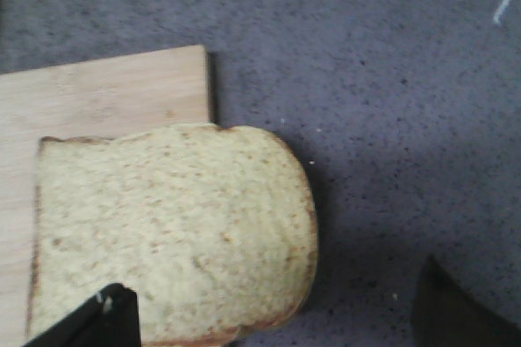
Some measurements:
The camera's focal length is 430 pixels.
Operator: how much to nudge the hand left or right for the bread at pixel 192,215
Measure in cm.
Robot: Measured left/right from the fingertips, the bread at pixel 192,215 sits 4.1 centimetres left.
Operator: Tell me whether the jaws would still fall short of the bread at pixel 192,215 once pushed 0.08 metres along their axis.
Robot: yes
